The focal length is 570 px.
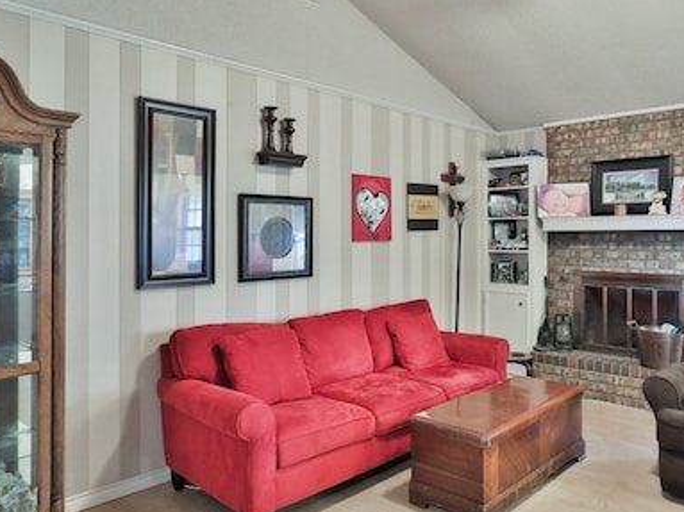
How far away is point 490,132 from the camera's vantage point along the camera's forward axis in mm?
5604

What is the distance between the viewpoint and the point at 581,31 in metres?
3.77

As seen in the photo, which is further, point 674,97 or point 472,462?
point 674,97

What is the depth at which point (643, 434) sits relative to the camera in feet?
12.4

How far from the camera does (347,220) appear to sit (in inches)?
174

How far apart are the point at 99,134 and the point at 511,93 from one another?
3.32 metres

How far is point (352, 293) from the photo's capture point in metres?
4.50

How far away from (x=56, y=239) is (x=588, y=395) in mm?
3984

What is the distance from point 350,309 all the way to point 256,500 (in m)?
1.82

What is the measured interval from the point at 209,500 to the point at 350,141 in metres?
2.57

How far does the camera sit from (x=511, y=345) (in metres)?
5.23

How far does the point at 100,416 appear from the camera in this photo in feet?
10.9

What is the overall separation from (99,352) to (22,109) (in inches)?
51.4

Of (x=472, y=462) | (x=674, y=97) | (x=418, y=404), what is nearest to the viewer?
(x=472, y=462)

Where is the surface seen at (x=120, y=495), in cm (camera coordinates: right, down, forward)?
(-114, 127, 338)

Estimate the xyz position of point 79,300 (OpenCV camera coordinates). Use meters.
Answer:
(-1.32, 0.22, 3.22)

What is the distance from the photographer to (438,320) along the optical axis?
5.26 meters

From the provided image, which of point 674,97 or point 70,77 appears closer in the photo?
point 70,77

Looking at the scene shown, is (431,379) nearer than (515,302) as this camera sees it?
Yes

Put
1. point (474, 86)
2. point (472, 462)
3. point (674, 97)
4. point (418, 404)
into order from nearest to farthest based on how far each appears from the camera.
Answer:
point (472, 462), point (418, 404), point (674, 97), point (474, 86)

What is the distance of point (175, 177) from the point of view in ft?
11.4

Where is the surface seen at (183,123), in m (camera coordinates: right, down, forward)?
(-0.90, -0.78, 3.50)

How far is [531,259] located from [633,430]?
1.76 metres
